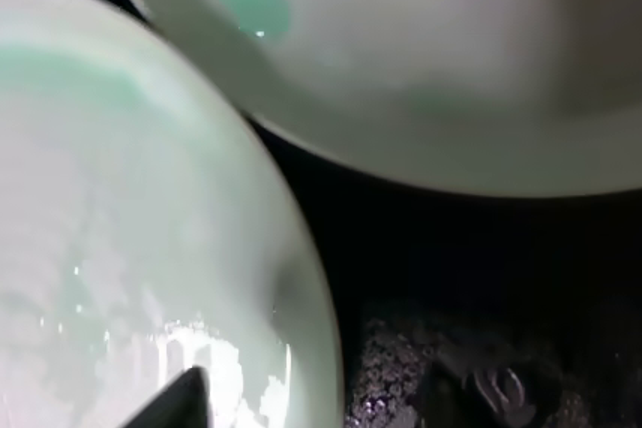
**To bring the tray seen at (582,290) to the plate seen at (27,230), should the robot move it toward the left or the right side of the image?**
Left

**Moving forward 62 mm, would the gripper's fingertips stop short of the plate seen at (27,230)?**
No

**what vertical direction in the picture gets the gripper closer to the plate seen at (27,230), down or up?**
Up

